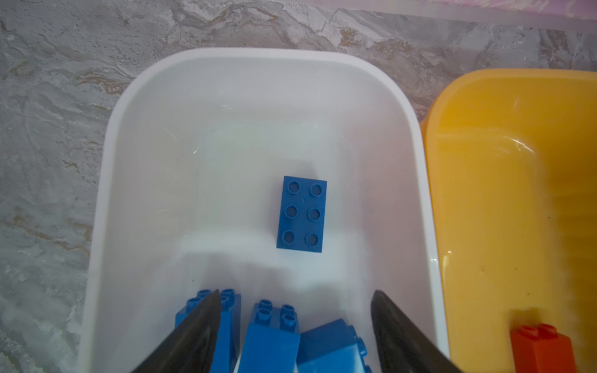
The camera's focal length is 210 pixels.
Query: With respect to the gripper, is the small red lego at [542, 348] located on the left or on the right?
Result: Right
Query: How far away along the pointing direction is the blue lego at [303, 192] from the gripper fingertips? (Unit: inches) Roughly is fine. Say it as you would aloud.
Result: Three inches
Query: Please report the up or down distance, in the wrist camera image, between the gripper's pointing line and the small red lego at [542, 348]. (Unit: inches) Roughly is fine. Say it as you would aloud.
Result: Down by three inches
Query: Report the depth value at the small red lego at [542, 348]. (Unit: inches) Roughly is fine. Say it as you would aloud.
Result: Six inches
